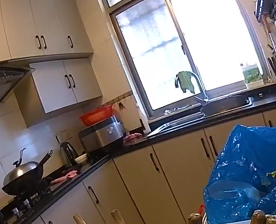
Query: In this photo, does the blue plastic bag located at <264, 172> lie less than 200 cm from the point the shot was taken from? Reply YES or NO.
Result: YES
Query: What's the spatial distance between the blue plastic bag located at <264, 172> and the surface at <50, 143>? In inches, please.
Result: ~69.0 in
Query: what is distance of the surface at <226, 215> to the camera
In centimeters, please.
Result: 56.0 cm or so.
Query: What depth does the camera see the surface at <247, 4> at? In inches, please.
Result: Estimated at 62.0 in.
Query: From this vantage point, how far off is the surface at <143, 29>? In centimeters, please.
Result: That's 215.1 cm.
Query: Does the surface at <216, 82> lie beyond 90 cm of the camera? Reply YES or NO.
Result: YES
